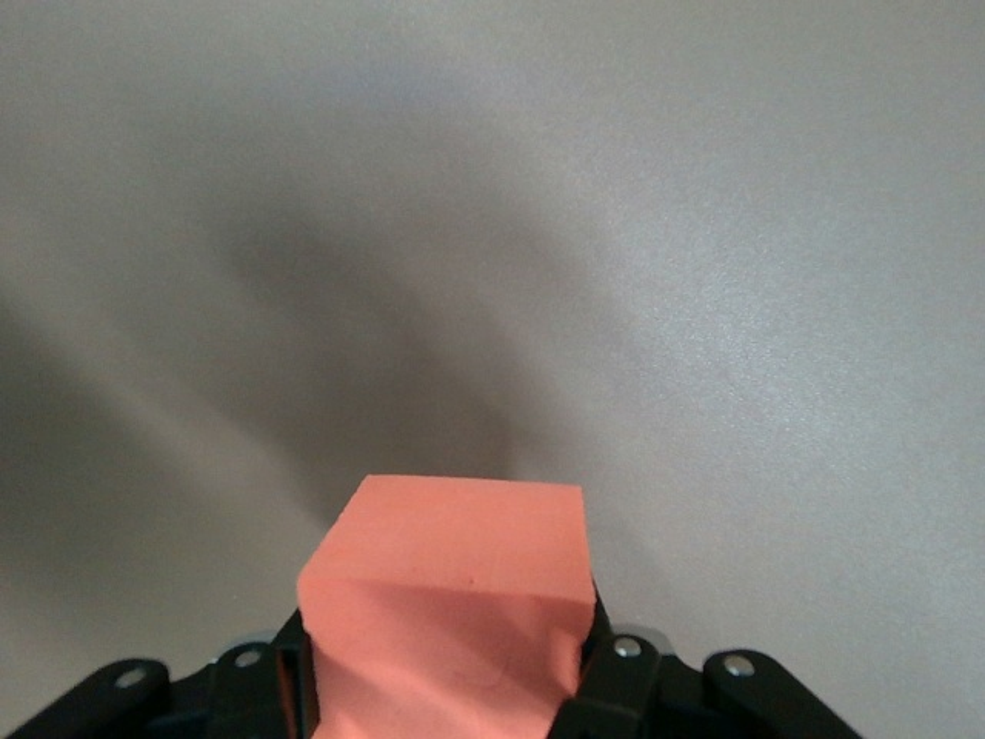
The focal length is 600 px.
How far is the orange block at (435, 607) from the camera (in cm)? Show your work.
Real span ≈ 6.0 cm
Edge pixels: (300, 607), (593, 607)
Apparent span = 593 - 300 = 293 px
Depth = focal length · real span / apparent span = 600 · 6.0 / 293 = 12.3 cm
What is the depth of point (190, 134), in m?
0.21
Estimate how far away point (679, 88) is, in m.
0.19
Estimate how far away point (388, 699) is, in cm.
12.5
